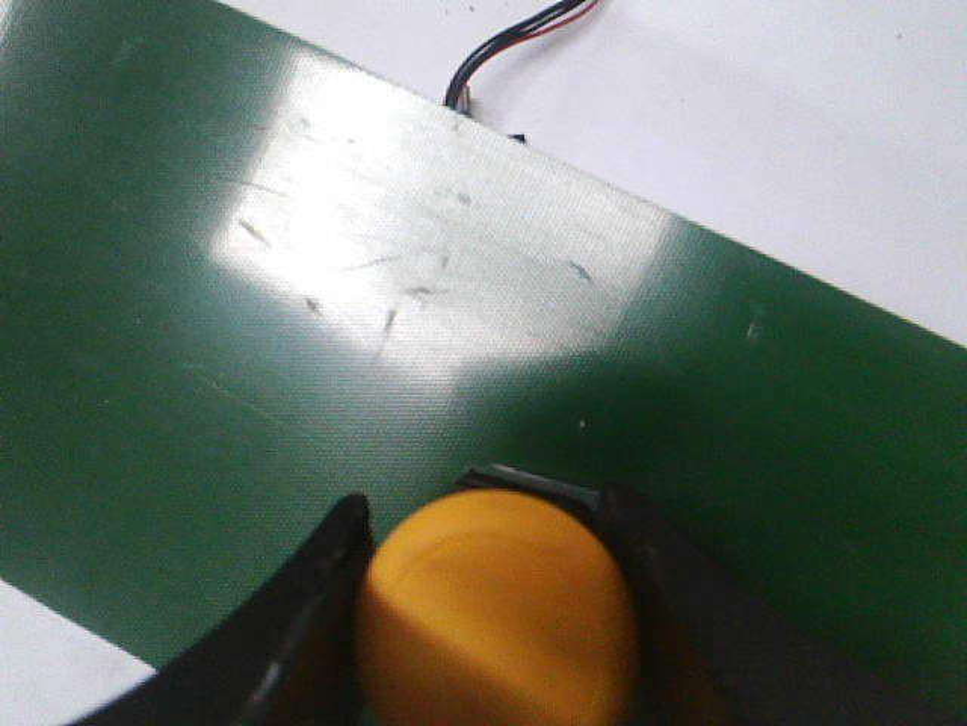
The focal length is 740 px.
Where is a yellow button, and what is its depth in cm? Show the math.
Position in the image: (494, 613)
Opposite edges: (358, 608), (632, 608)
Size in the image = 632 − 358 = 274 px
True size ≈ 3.3 cm
Depth = focal length × true size / size in the image = 740 × 3.3 / 274 = 8.9 cm
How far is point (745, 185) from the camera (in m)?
0.244
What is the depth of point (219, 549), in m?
0.174
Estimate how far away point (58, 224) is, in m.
0.184
